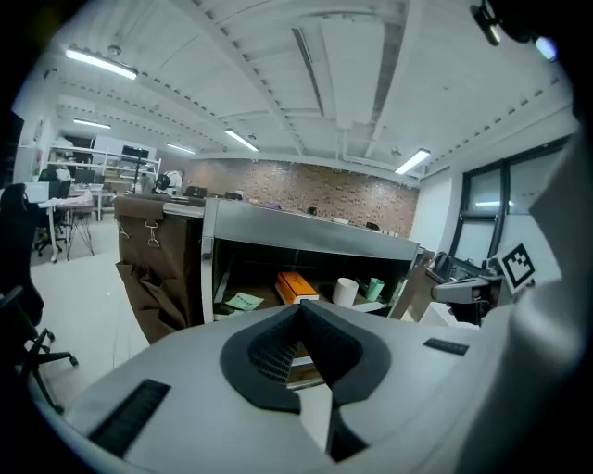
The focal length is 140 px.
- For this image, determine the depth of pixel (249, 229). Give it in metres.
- 0.280 metres or so.
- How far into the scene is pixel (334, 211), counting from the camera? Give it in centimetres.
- Approximately 363.6 centimetres.
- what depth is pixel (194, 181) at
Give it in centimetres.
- 434.9 centimetres from the camera.
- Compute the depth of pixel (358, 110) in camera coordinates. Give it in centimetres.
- Its depth is about 134.9 centimetres.
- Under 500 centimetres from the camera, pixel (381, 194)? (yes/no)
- yes
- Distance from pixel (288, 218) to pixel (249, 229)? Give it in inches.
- About 3.3 inches apart.
